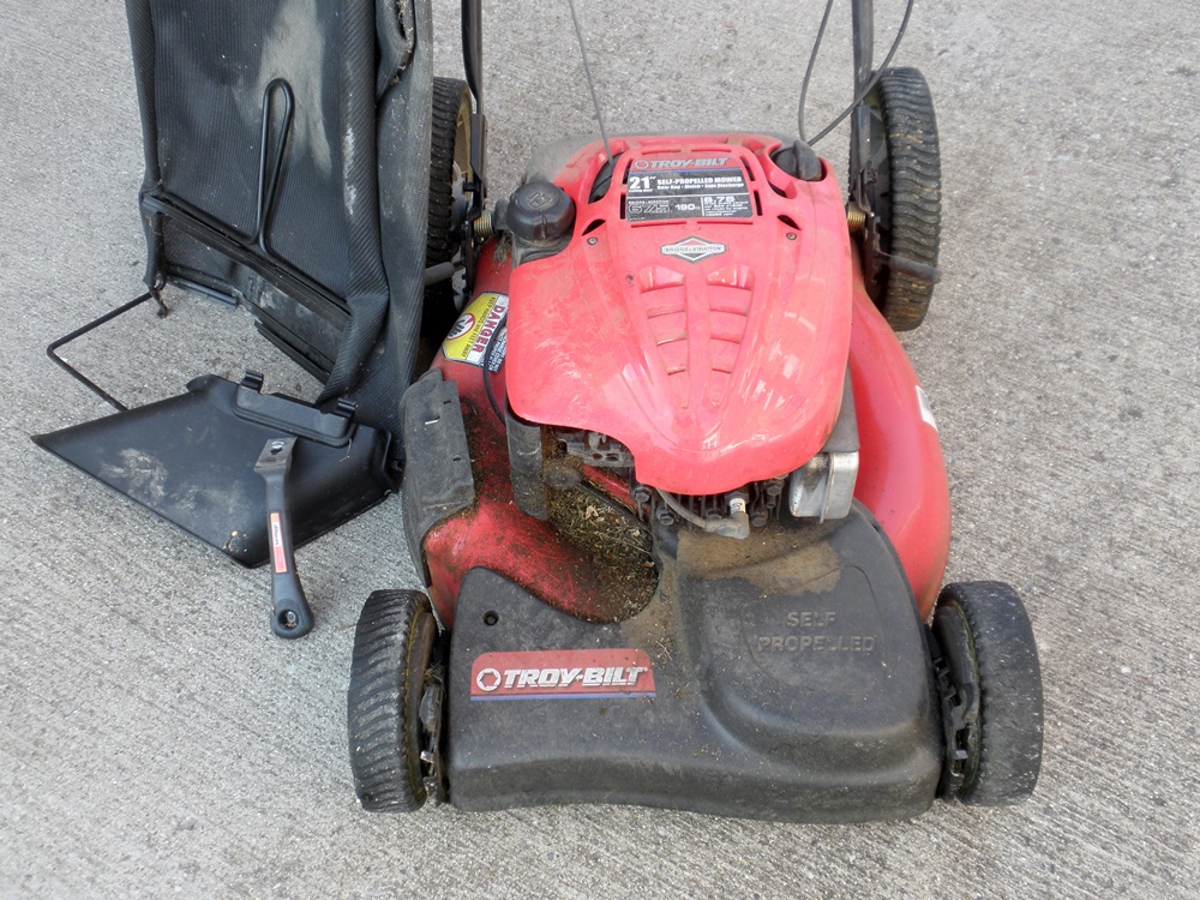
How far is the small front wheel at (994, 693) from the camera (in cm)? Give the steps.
Endpoints: (981, 580), (996, 806)
True size ≈ 21.1 cm
Size in the image = √((996 − 981)² + (806 − 580)²) = 226 px
Focal length ≈ 1280 px
Depth = focal length × true size ÷ size in the image = 1280 × 21.1 ÷ 226 = 119.5 cm
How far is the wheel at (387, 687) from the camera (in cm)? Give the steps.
Endpoints: (397, 588), (383, 812)
True size ≈ 20.9 cm
Size in the image = √((397 − 383)² + (812 − 588)²) = 224 px
Depth = focal length × true size ÷ size in the image = 1280 × 20.9 ÷ 224 = 119.4 cm
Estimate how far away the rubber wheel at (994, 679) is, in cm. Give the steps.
Endpoints: (981, 580), (995, 806)
True size ≈ 21.1 cm
Size in the image = √((995 − 981)² + (806 − 580)²) = 226 px
Depth = focal length × true size ÷ size in the image = 1280 × 21.1 ÷ 226 = 119.5 cm
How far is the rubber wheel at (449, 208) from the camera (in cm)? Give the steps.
Endpoints: (453, 78), (443, 335)
True size ≈ 30.5 cm
Size in the image = √((453 − 443)² + (335 − 78)²) = 257 px
Depth = focal length × true size ÷ size in the image = 1280 × 30.5 ÷ 257 = 151.9 cm
